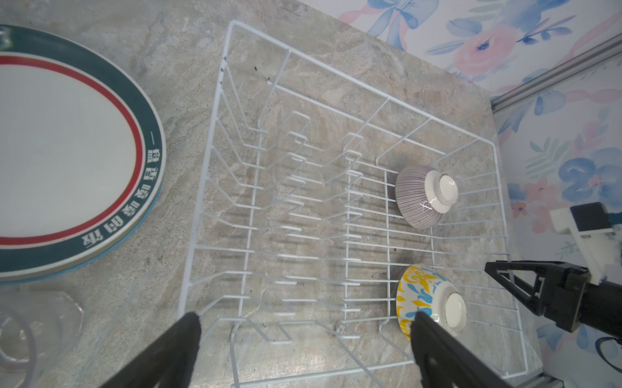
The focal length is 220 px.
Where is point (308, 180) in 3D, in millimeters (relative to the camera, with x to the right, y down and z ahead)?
(3, -27, 344)

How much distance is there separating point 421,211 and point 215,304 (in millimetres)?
329

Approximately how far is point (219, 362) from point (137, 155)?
0.771ft

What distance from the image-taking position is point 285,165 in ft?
1.09

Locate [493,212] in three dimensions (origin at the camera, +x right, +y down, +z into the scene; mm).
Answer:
(481, 33, 556)

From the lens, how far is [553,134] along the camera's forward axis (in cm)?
59.5

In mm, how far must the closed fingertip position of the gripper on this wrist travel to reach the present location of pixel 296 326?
233

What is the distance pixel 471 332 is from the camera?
441 millimetres

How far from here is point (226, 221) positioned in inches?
11.02

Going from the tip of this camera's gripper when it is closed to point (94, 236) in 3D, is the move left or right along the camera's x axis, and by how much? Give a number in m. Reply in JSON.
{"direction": "left", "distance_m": 0.188}

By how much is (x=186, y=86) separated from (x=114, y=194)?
0.16 m

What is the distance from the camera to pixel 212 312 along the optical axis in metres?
0.26

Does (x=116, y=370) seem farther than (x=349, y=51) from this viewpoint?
No

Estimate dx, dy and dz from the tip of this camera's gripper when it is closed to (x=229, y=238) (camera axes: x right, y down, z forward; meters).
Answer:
(-0.098, -0.003, 0.188)

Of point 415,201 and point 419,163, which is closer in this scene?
point 415,201

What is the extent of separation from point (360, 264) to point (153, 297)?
283 mm

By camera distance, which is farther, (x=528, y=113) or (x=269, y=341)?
(x=528, y=113)

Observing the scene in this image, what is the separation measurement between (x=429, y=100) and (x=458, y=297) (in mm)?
420

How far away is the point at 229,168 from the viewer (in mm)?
293

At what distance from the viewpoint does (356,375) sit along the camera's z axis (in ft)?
1.05

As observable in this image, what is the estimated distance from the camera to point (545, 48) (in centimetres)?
52.6

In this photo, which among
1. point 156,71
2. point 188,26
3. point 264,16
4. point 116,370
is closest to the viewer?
point 116,370

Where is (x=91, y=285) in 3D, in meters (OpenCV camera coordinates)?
(-0.218, 0.082, 0.220)

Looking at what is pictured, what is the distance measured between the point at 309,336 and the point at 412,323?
24.8 cm

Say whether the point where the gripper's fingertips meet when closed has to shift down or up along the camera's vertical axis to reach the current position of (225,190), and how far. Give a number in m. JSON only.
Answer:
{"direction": "up", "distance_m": 0.062}

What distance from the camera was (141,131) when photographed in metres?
0.23

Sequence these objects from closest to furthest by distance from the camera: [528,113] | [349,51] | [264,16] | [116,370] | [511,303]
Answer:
1. [116,370]
2. [264,16]
3. [349,51]
4. [511,303]
5. [528,113]
